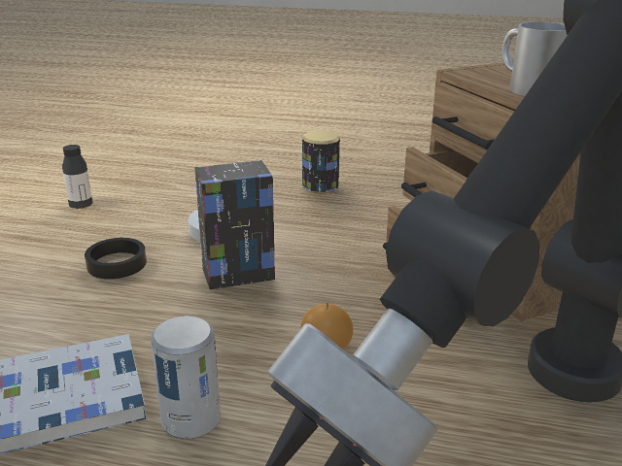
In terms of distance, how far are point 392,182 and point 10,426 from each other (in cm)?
88.4

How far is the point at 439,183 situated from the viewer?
946mm

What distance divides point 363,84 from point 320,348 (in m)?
1.67

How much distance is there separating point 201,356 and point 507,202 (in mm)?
344

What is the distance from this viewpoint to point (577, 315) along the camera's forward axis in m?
0.76

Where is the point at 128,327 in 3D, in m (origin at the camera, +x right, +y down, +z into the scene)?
(-0.250, 0.130, 0.908)

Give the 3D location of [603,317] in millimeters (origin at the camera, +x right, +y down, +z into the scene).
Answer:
(330, 96, 747)

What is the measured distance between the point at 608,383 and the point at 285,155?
916mm

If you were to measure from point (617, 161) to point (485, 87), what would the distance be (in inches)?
11.68

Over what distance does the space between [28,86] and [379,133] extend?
1.12m

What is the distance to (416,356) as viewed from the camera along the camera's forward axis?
20.44 inches

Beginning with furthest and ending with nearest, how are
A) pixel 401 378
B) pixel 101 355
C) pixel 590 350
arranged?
1. pixel 101 355
2. pixel 590 350
3. pixel 401 378

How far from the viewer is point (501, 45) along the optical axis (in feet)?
8.66

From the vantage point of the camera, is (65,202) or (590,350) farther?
(65,202)

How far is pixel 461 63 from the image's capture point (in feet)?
7.70

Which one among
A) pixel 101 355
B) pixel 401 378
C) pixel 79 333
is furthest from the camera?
pixel 79 333

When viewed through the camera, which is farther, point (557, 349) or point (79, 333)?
point (79, 333)

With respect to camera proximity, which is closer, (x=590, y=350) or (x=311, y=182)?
(x=590, y=350)

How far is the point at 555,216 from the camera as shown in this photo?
0.86 metres

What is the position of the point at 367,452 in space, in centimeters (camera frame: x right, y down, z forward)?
(4.4, 16.9, 50.9)

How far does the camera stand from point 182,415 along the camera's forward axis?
2.302ft

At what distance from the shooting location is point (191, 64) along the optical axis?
231.0 cm

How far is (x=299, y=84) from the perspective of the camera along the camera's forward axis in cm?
207.1
